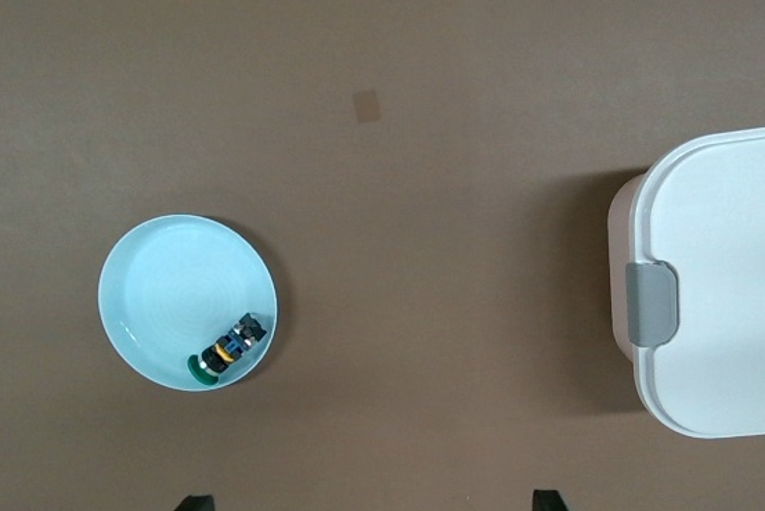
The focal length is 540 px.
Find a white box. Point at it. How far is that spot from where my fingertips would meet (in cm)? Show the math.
Where the fingertips would meet: pixel (377, 502), depth ~ 16.4 cm
White box: pixel (738, 295), depth ~ 40.6 cm
Forward = object depth - fingertip depth = 40.6 - 16.4 = 24.2 cm
Right of the fingertips ~ 26.0 cm
Down from the fingertips ~ -6.5 cm
Straight-line distance = sqrt(forward**2 + right**2 + down**2) = sqrt(24.2**2 + 26.0**2 + (-6.5)**2) = 36.1 cm
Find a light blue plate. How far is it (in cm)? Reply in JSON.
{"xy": [158, 285], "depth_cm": 56.4}
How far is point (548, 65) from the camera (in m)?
0.521
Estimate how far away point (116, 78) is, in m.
0.529
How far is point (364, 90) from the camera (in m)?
0.528
